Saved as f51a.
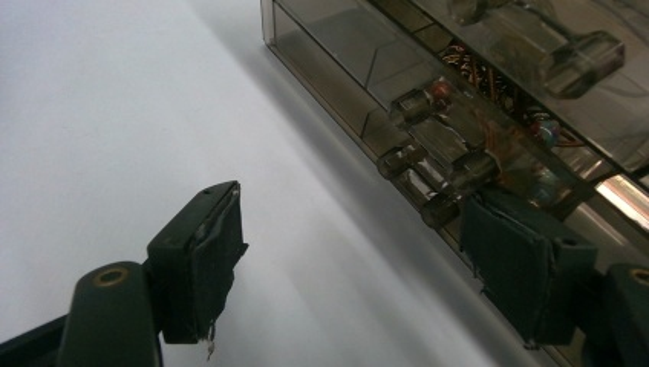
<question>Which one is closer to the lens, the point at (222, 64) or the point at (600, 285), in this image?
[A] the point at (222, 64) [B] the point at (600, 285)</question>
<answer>B</answer>
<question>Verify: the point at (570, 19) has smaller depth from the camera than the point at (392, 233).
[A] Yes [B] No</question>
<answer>A</answer>
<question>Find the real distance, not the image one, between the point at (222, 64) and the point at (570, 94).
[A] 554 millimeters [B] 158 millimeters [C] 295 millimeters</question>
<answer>B</answer>
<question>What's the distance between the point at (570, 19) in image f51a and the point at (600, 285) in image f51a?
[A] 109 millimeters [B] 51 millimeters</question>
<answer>B</answer>
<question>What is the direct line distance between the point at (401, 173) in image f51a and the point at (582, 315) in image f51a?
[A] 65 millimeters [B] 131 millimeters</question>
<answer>A</answer>
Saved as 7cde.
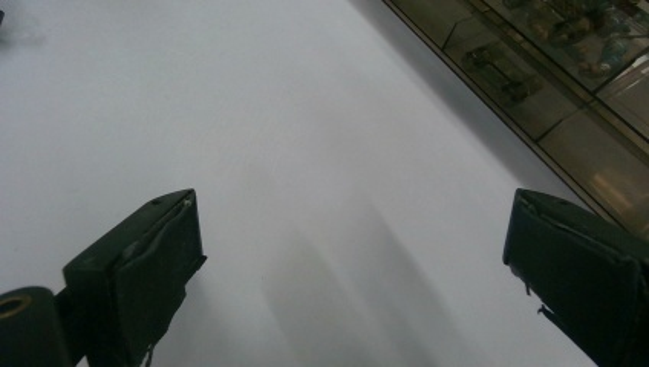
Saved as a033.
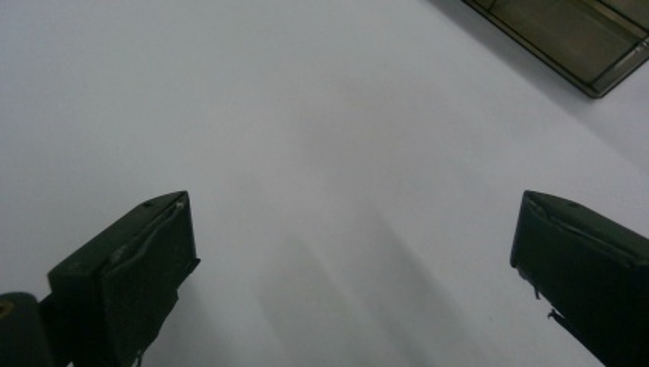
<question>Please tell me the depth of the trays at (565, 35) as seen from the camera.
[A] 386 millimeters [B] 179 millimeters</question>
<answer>B</answer>
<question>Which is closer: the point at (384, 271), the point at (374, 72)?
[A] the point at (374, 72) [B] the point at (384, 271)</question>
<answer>B</answer>
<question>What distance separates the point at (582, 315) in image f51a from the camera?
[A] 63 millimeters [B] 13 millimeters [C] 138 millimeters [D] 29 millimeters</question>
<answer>A</answer>
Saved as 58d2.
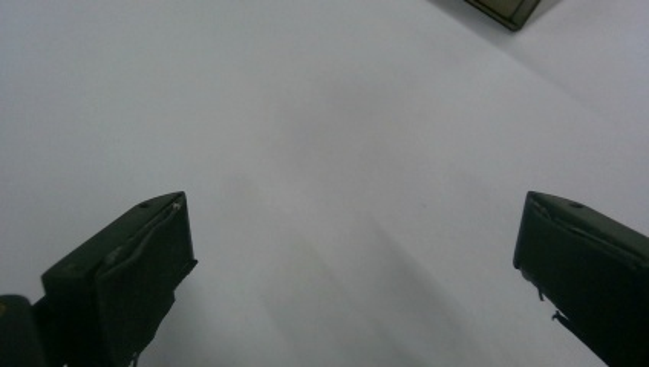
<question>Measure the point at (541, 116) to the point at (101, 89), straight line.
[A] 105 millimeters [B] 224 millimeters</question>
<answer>B</answer>
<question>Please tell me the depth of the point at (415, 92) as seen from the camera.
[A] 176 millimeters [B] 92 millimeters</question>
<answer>A</answer>
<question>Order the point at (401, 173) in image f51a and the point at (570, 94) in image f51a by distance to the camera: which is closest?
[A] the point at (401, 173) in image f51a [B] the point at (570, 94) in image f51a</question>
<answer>B</answer>
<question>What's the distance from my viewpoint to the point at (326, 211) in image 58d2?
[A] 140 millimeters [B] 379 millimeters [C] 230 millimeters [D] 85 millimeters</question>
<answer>A</answer>
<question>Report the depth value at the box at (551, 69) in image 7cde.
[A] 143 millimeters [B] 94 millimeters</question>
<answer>A</answer>
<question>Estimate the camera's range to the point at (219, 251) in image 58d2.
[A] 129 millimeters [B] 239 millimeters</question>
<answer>A</answer>
